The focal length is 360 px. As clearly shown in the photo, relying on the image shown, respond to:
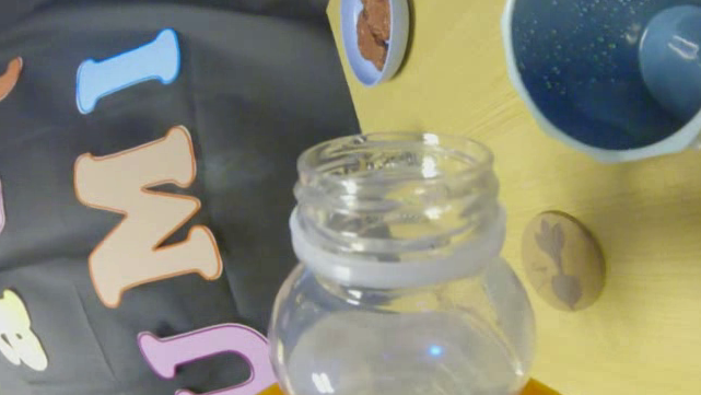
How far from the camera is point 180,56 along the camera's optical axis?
690 mm

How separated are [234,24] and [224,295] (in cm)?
67.5

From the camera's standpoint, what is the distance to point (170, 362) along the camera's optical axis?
2.019ft

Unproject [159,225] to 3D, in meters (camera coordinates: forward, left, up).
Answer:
(0.649, 0.390, -0.055)

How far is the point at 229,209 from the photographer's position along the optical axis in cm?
68.0

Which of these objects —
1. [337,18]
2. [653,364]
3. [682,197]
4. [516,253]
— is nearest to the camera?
[682,197]

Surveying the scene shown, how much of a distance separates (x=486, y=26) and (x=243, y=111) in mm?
557

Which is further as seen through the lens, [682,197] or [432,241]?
[682,197]

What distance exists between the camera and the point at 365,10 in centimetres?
42.7

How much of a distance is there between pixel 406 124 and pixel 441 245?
0.417 meters

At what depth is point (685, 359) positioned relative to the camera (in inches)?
4.88

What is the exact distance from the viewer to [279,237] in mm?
693

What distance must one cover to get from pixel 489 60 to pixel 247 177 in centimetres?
53.7

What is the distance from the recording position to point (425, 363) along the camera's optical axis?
69mm

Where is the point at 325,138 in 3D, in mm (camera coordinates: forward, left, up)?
(726, 54, 139)

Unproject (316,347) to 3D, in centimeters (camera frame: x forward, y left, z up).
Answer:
(7.6, 0.9, -3.9)

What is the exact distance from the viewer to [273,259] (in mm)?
687

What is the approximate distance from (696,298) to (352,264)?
7.93 inches

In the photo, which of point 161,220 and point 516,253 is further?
point 161,220

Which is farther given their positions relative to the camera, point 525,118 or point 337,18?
point 337,18

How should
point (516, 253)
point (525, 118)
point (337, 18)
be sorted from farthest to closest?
point (337, 18) → point (516, 253) → point (525, 118)

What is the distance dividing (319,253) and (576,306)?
0.249 meters

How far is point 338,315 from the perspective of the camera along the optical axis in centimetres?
7.6
